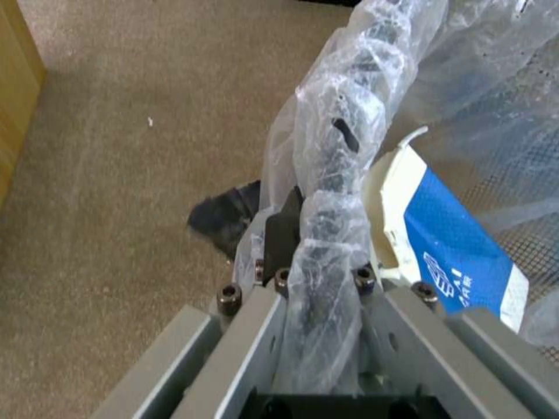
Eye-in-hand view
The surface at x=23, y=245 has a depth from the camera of 15 inches.
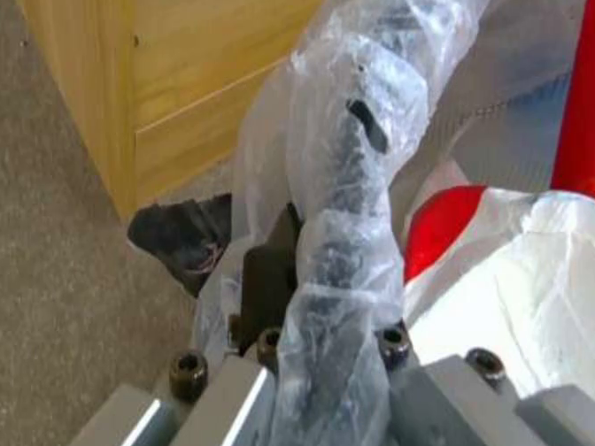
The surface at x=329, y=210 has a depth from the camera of 4 inches.
